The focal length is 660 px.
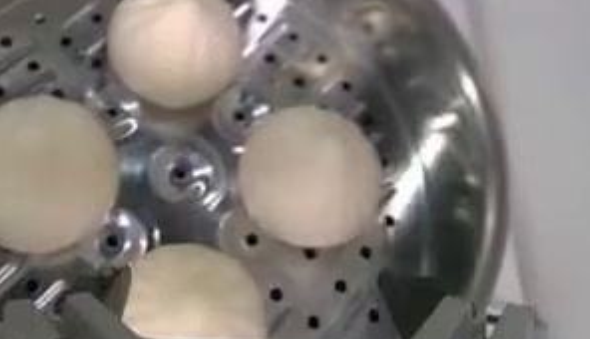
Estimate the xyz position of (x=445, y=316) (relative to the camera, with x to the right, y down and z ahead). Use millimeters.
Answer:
(39, 38, 182)

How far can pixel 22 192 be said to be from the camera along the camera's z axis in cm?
28.3

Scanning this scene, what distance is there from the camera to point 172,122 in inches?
14.14

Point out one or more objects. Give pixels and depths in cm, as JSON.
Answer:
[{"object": "baozi", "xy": [36, 170], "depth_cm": 28.4}]

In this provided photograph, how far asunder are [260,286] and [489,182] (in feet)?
0.40

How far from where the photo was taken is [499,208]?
1.001 feet

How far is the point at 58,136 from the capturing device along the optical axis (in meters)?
0.29

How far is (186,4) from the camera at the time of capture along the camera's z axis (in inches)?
13.44

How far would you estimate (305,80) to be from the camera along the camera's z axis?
392 millimetres

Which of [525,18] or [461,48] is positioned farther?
[525,18]

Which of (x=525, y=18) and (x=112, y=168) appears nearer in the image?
(x=112, y=168)

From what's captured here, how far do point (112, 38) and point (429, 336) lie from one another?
0.25 m

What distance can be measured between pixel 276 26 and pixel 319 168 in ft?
0.38

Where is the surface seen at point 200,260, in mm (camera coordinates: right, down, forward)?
(-43, 41, 298)

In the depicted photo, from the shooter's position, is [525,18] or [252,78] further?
[525,18]

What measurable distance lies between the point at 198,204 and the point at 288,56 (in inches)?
4.34

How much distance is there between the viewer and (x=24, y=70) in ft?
1.14

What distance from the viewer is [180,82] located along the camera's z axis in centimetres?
34.8
